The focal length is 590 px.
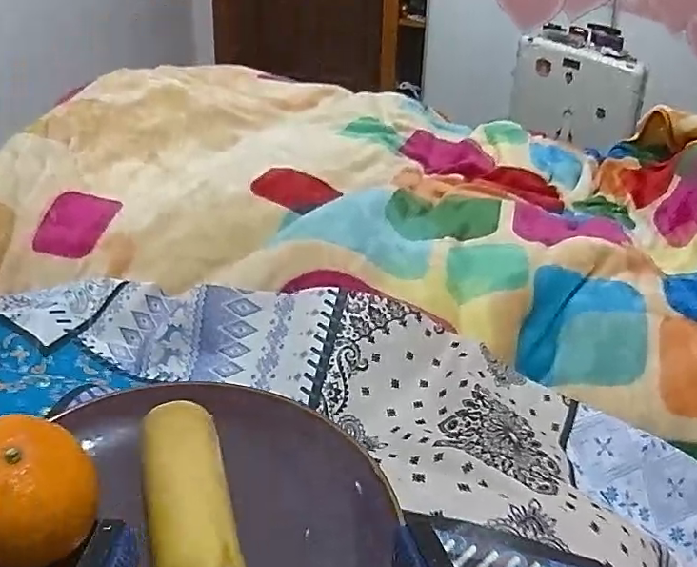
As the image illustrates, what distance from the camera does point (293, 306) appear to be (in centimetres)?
43.7

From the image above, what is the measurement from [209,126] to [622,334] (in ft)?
1.85

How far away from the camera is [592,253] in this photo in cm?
55.5

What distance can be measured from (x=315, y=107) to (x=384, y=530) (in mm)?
784

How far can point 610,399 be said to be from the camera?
0.43 m

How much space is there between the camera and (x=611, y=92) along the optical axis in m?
1.43

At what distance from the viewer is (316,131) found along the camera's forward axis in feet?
2.60

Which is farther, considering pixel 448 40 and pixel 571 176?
pixel 448 40

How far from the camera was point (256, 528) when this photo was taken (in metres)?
0.24

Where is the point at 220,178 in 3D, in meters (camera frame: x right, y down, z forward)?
(-0.133, -0.114, 0.614)

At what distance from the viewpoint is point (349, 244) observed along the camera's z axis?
491mm

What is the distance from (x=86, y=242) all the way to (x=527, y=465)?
0.45m

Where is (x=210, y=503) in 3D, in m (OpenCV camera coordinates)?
(-0.052, 0.083, 0.209)

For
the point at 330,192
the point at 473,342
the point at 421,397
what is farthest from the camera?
the point at 330,192

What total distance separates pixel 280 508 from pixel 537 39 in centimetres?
158.4

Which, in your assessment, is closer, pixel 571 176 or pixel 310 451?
pixel 310 451

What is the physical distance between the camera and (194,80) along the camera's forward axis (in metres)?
0.86

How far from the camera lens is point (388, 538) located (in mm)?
222

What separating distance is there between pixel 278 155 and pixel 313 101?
267mm

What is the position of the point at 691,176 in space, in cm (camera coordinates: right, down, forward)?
(48.3, -16.9, 72.1)

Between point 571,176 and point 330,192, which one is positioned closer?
point 330,192

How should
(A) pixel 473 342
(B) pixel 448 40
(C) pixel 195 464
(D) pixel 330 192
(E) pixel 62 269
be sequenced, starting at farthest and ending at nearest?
(B) pixel 448 40 → (D) pixel 330 192 → (E) pixel 62 269 → (A) pixel 473 342 → (C) pixel 195 464

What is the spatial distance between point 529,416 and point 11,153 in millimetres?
681
